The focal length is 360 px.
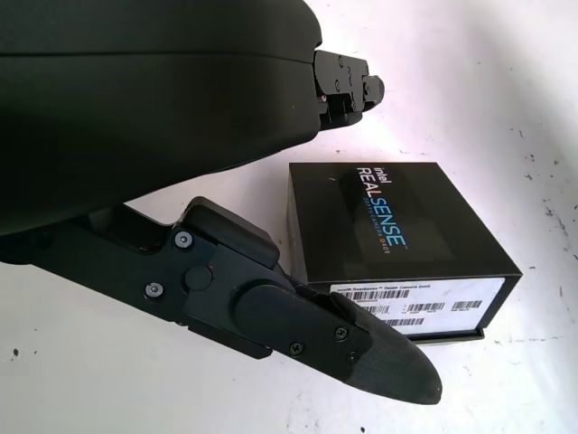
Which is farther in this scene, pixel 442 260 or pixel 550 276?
pixel 550 276

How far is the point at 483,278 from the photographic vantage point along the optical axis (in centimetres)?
15.0

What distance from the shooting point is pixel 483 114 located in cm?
29.1

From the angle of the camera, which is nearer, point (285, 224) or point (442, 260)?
point (442, 260)

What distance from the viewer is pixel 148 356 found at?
199mm

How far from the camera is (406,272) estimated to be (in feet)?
0.48

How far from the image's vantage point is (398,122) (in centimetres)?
28.2

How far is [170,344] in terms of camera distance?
203mm

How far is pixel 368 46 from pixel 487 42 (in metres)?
0.12

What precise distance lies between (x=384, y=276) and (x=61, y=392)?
0.18 meters

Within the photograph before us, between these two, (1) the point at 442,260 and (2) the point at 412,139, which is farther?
(2) the point at 412,139

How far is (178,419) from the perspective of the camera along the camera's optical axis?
0.19 m

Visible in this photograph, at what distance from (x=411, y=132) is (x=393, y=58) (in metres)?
0.08

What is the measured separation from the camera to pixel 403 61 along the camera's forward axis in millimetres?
312

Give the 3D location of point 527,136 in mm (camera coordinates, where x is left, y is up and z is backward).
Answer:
(-193, 62, -283)

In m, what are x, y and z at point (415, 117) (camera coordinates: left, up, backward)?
(-0.103, 0.078, -0.286)

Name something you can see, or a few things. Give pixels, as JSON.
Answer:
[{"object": "lid", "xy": [388, 221]}]

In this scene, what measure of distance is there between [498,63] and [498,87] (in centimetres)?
3.0
